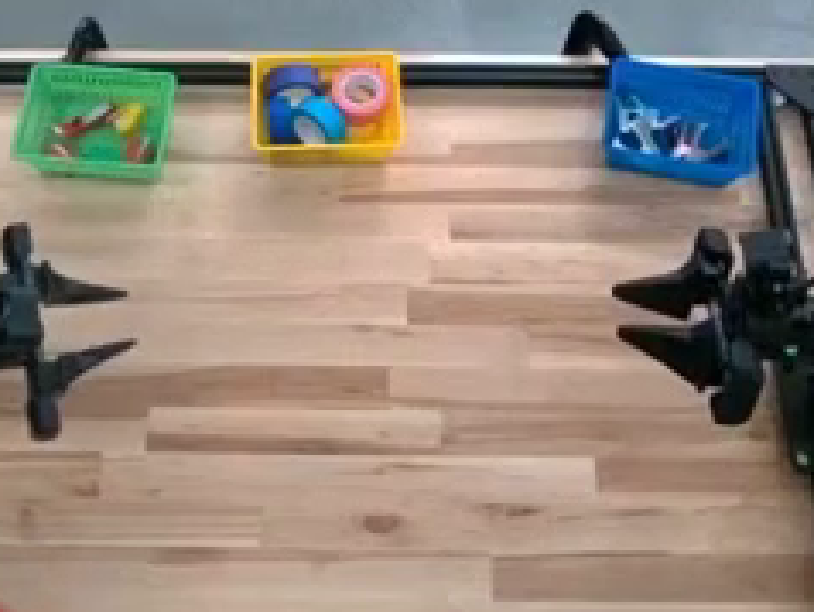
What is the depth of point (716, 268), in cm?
91.5
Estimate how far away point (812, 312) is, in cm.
86.2
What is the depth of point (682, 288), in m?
0.915
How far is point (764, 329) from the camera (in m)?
0.861
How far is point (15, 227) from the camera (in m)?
0.919
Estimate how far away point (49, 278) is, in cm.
92.0
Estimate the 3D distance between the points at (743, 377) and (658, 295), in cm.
13.2
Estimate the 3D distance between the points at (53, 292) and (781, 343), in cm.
59.8
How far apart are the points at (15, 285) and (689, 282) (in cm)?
55.0
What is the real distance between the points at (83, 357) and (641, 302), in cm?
47.6
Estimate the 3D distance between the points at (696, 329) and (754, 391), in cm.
6.7
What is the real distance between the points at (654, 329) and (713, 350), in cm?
4.9
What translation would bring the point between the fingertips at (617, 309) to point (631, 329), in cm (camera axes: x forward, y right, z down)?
-2.9, 0.4, 1.5
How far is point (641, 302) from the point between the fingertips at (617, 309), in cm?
3.6
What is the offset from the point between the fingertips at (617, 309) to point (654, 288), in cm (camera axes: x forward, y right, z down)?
1.5, 3.6, -1.6
